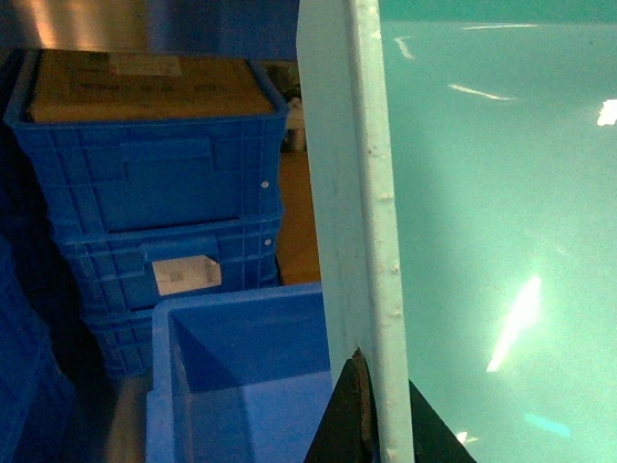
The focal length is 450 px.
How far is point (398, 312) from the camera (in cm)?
6.8
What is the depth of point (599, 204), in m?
0.18
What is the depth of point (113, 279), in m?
0.64
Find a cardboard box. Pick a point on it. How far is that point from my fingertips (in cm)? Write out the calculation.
Where the fingertips would meet: at (365, 378), depth ≈ 10.0 cm
Cardboard box: at (81, 85), depth ≈ 57.2 cm
Forward = object depth − fingertip depth = 57.2 − 10.0 = 47.2 cm
Right of the fingertips ≈ -32.2 cm
Down from the fingertips ≈ -26.8 cm
Total distance = √(forward² + right² + down²) = √(47.2² + (-32.2)² + (-26.8)²) = 63.1 cm
